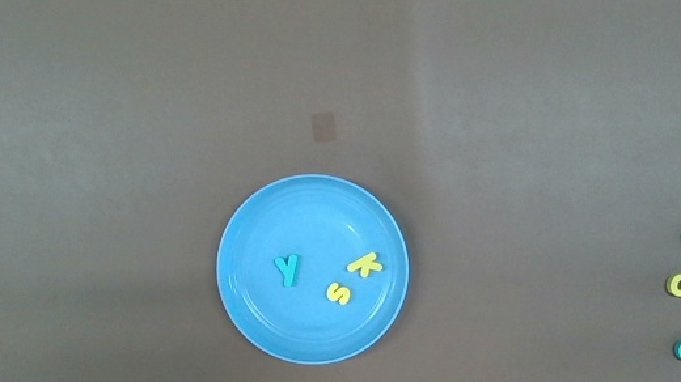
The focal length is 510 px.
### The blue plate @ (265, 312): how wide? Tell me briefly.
Somewhere near 0.197m.

